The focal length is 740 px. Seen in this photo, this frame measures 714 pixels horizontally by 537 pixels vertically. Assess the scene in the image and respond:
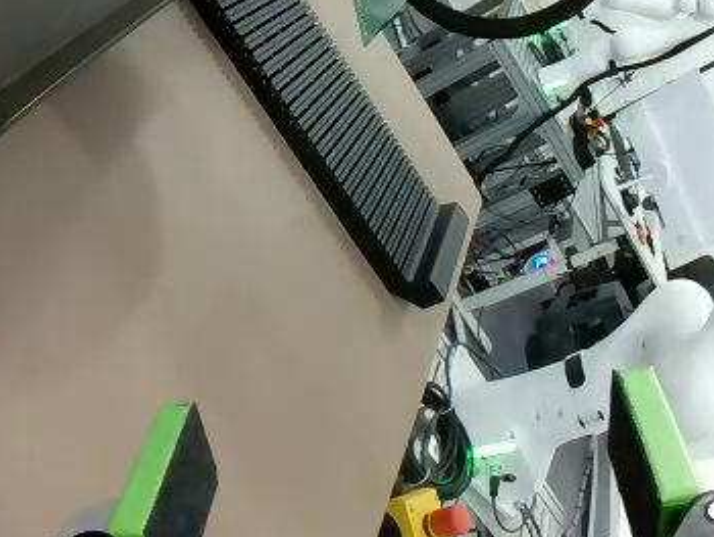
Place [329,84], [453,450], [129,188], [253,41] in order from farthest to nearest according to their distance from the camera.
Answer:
1. [453,450]
2. [329,84]
3. [253,41]
4. [129,188]

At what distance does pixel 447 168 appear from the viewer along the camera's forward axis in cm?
100.8

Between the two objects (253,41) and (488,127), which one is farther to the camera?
(488,127)

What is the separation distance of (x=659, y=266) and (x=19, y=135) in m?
2.60

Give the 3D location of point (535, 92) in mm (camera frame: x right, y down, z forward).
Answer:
(594, -571, 2351)

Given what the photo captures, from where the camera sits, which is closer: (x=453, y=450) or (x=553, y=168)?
(x=453, y=450)

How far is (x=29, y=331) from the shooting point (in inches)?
15.92

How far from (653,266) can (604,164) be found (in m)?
0.44

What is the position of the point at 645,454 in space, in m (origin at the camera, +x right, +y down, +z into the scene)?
(0.047, 0.031, 0.113)

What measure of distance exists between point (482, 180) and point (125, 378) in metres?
2.36

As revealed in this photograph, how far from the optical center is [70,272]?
445 millimetres

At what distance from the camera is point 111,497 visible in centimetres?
41.0

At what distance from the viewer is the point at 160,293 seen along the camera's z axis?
0.51m

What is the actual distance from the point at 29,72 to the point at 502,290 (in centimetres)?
263.8

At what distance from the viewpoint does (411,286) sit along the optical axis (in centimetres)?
77.1

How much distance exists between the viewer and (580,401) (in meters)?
0.95

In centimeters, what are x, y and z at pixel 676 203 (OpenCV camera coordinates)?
(113.5, -21.3, 246.0)

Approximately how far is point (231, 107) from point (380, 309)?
0.817 ft

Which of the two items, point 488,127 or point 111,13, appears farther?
point 488,127

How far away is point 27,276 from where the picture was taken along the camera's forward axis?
416mm

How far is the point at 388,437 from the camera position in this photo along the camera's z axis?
0.68 m

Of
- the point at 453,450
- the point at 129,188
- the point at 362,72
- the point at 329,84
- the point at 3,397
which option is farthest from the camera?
the point at 453,450

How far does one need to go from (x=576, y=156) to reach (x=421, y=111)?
1658 mm
